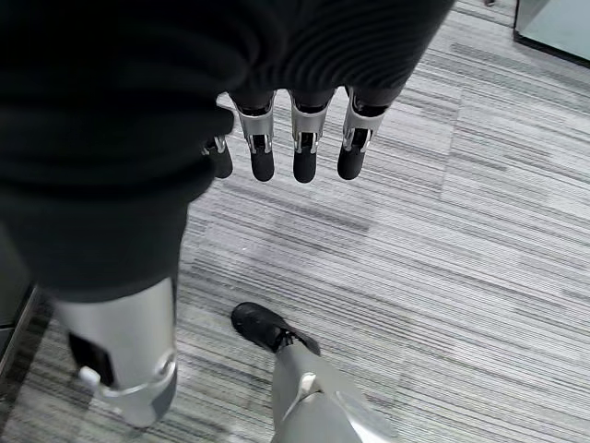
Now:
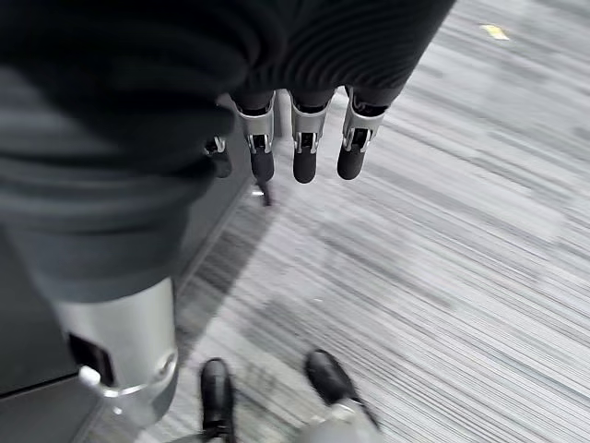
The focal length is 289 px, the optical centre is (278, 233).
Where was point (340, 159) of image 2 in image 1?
on the gripper
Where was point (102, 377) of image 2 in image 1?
on the gripper
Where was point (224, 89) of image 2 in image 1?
on the gripper
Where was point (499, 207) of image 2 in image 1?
[398, 127]
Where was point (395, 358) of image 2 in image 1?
[323, 286]
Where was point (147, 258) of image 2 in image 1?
on the gripper
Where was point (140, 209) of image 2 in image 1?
on the gripper
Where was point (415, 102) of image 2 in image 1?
hidden
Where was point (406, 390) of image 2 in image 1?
[338, 313]
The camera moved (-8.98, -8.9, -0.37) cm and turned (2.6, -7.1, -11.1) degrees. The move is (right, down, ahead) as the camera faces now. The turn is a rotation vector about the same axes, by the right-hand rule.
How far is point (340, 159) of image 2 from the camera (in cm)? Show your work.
Match in image 1: it moves with the camera, so can't triangulate
Depth ~ 17.9 cm
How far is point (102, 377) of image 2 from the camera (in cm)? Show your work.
Match in image 1: it moves with the camera, so can't triangulate
Depth ~ 7.5 cm
